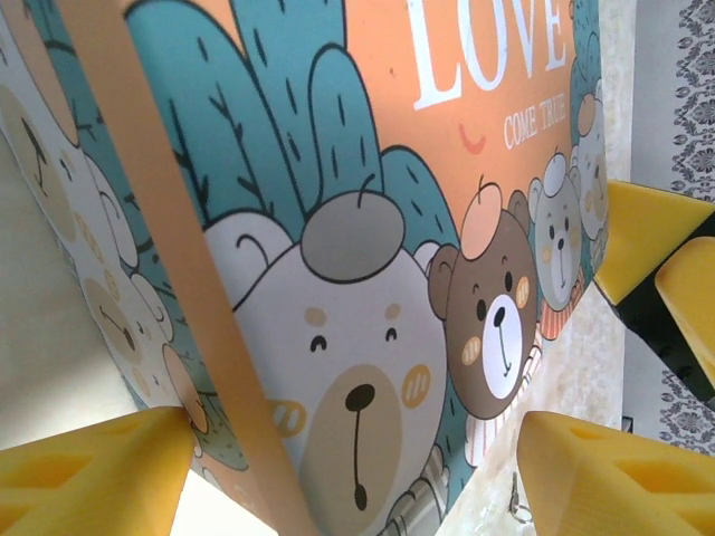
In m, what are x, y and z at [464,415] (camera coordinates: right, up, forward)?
(0.024, -0.030, 0.091)

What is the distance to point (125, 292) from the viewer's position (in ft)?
0.24

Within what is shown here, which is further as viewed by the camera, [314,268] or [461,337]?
[461,337]

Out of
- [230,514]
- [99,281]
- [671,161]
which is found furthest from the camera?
[671,161]

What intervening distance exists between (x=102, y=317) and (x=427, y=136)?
0.08 meters

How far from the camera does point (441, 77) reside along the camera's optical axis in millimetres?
77

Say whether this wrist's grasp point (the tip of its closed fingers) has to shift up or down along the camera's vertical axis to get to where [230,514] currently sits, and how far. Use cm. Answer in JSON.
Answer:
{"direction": "down", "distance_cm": 4.3}

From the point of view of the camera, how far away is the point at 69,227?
82 mm

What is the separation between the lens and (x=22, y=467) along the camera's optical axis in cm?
6.8

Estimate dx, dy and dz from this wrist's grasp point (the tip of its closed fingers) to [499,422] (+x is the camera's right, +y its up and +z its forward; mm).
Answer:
(35, -2, 12)

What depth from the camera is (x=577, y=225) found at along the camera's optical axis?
0.14m

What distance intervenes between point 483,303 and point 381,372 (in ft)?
0.12

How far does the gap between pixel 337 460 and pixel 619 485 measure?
4.1 cm

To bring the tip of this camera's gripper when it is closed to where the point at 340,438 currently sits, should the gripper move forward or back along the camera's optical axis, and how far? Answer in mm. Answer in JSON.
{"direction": "back", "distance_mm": 30}

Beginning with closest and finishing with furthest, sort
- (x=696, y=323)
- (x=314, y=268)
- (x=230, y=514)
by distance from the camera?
(x=314, y=268), (x=696, y=323), (x=230, y=514)

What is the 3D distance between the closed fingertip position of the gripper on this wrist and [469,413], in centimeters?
2.5

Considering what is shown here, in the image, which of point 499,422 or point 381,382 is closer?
point 381,382

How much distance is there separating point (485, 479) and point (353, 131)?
280mm

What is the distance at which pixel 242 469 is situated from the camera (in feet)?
0.24

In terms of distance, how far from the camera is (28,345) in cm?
9.6

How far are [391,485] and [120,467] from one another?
0.04 metres

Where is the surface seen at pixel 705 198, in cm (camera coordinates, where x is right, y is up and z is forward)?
(46.1, 9.5, 56.3)

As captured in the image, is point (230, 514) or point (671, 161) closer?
point (230, 514)

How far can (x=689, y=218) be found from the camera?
18.5 centimetres

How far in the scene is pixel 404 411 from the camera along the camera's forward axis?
75 millimetres

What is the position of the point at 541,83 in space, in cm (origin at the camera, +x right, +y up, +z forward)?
(5.0, 4.9, 11.3)

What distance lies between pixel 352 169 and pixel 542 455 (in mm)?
66
